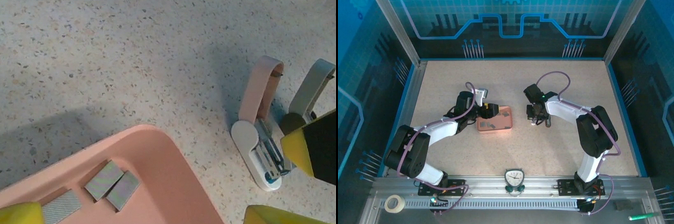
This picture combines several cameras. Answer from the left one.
Question: Does the direction the gripper faces take it within 2 inches of the stapler located at (255, 148)?
A) Yes
B) No
Answer: B

Question: What is the distance between the camera and the pink tray located at (196, 195)?
A) 31 inches
B) 15 inches
C) 8 inches
D) 4 inches
Answer: C

Question: Horizontal alignment with the pink tray located at (196, 195) requires moving which way, left or right?
A) left
B) right
Answer: B

Question: how much further does the gripper need to advance to be level with the stapler located at (255, 148)
A) 6 inches
B) 10 inches
C) 17 inches
D) 27 inches
Answer: A

